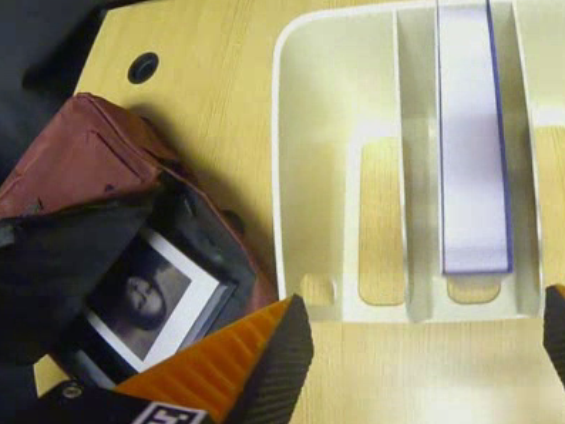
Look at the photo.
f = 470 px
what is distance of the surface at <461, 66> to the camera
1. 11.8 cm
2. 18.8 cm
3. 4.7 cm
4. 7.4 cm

2

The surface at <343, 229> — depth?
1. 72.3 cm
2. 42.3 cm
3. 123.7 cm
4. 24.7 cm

2

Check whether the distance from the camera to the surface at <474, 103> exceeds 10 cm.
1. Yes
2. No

1

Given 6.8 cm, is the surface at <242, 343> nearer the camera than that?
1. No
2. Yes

1

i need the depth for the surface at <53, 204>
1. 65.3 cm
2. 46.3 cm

2

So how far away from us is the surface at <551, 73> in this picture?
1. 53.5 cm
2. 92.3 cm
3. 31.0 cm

3

